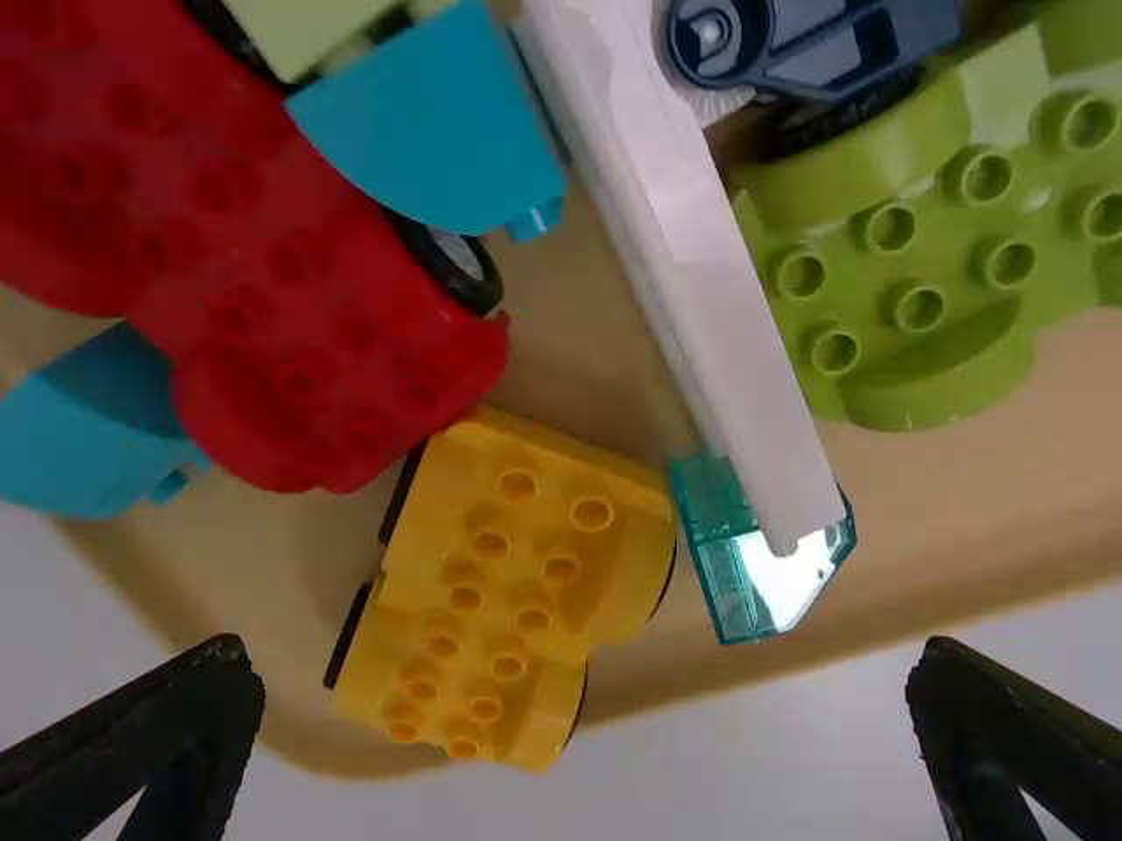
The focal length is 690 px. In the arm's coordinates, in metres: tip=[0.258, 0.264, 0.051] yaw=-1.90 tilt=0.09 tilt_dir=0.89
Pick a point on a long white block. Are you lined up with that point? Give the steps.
Long white block: at (702, 298)
Spot straight below the gripper: (600, 469)
Gap right in the image ≈ 0.017 m
Gap up in the image ≈ 0.043 m
Image right, in the arm's axes = (cos(yaw), sin(yaw)) = (cos(-1.90), sin(-1.90)) = (-0.323, -0.946)
Image up, in the arm's axes = (-sin(yaw), cos(yaw)) = (0.946, -0.323)
Move = gap right * image right + gap up * image up = 0.017 * (-0.323, -0.946) + 0.043 * (0.946, -0.323) = (0.035, -0.030) m
Goal = tip + move = (0.258, 0.264) + (0.035, -0.030) = (0.293, 0.234) m
Distance to move = sqrt(0.035^2 + (-0.030)^2) = 0.046 m
Lined up (within 0.02 m)? 0.046 >= 0.02, so no
